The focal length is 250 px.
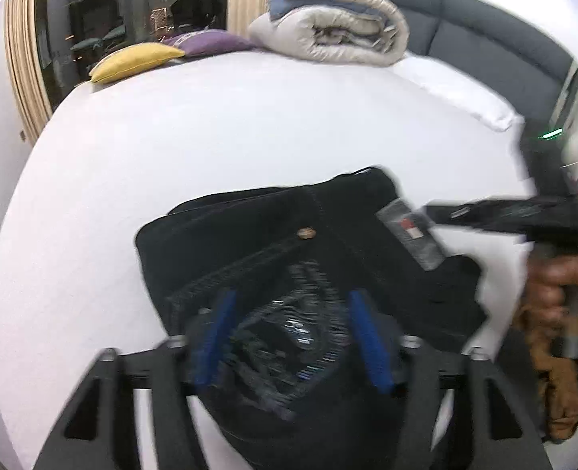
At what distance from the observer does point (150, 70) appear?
76.5cm

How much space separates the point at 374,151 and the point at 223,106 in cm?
32.3

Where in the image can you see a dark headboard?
(493, 39)

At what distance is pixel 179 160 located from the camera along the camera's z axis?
319 mm

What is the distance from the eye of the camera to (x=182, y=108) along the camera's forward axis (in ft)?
1.491

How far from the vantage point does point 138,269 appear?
20.1 centimetres

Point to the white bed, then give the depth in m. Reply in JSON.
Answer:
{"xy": [220, 123], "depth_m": 0.403}

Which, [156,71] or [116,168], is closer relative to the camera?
[116,168]

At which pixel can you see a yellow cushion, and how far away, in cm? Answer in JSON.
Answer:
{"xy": [136, 61], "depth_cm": 67.2}

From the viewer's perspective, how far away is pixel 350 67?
0.861 meters

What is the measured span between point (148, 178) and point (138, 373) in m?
0.297

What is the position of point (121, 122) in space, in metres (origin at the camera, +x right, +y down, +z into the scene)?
(-0.381, -0.250, 0.421)

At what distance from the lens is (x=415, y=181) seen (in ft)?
1.078

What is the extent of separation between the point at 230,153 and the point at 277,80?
43.8 centimetres

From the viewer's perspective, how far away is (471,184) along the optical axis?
0.347 meters

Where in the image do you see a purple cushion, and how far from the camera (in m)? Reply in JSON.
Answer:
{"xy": [208, 43], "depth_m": 0.832}

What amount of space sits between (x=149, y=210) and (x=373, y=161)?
1.039 ft

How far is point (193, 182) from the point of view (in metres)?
0.288

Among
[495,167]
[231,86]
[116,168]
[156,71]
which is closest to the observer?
[116,168]

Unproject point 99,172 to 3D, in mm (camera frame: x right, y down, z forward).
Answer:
(-300, -95, 296)

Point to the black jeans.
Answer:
(284, 227)

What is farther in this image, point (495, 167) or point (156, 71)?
point (156, 71)

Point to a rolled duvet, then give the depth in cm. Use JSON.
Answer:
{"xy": [333, 23], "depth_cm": 69.0}
